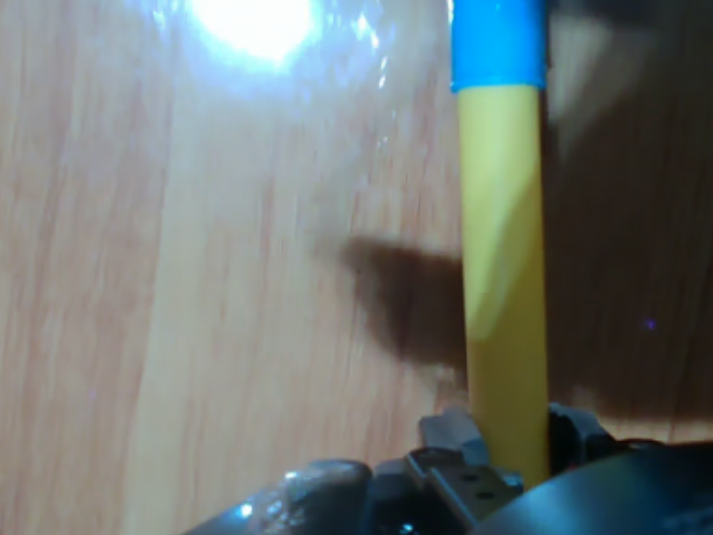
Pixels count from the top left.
pixel [345, 124]/pixel [534, 437] farther from lens:
pixel [345, 124]
pixel [410, 241]/pixel [482, 302] farther from lens:
pixel [410, 241]
pixel [563, 319] camera depth:
27 cm
pixel [128, 69] camera range:
26 cm
measured depth of pixel [97, 260]:
27 cm
measured distance pixel [482, 302] to pixel [410, 241]:
9 cm
